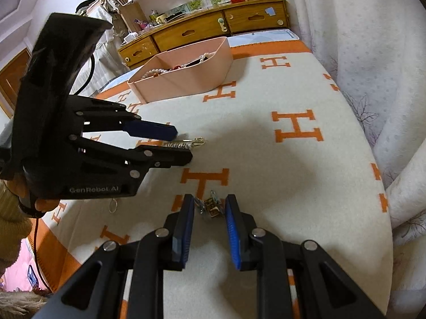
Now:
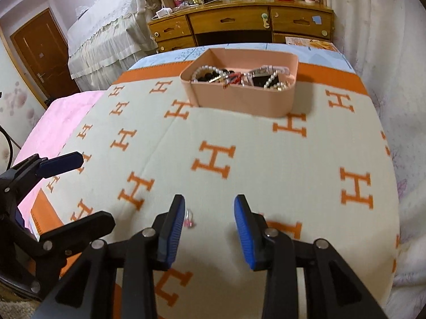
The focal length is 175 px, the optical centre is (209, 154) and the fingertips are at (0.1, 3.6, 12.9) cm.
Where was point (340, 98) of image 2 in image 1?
[275, 60]
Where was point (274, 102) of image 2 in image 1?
[198, 77]
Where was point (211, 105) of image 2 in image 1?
[155, 98]
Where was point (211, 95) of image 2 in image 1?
[151, 89]
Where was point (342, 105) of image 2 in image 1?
[277, 65]
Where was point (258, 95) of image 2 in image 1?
[183, 75]
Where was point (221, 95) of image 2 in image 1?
[158, 86]
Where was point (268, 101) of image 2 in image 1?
[193, 77]
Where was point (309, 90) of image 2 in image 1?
[243, 63]
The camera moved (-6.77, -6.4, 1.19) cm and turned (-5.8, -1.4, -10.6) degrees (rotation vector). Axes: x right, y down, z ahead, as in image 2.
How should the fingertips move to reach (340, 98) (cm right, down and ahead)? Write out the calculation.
Same point in image 1: (275, 60)
Lens distortion: large, but it has little effect on this depth
Corrected for the turn = (275, 60) rotated by (5.8, 1.4, 10.6) degrees = (303, 50)
Disparity in y = 50 - 98 = -48 px
Pixels from centre = 50 - 154 = -104 px
Depth = (focal length * move down - pixels from centre * move ahead) / disparity = (175 * (-6.4) - (-104) * 1.19) / (-48) = (-1120 - (-123.76)) / (-48) = -996.24 / (-48) = 20.8 cm
Right of the camera: about 20.8 cm
Down from the camera: about -8.8 cm
Offset = (right, down, depth) - fingertips = (20.8, -8.8, 20.8) - (0.1, 3.6, 12.9) = (20.7, -12.4, 7.9) cm
Is that point where the fingertips would close? no
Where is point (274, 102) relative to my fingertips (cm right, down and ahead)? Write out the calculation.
Same point in image 1: (198, 77)
Lens distortion: too large to triangulate
Estimated depth: about 19.9 cm
Right of the camera: about 8.1 cm
Down from the camera: about -6.4 cm
Offset = (right, down, depth) - fingertips = (8.1, -6.4, 19.9) - (0.1, 3.6, 12.9) = (8.0, -10.0, 7.0) cm
Is that point where the fingertips would close? no
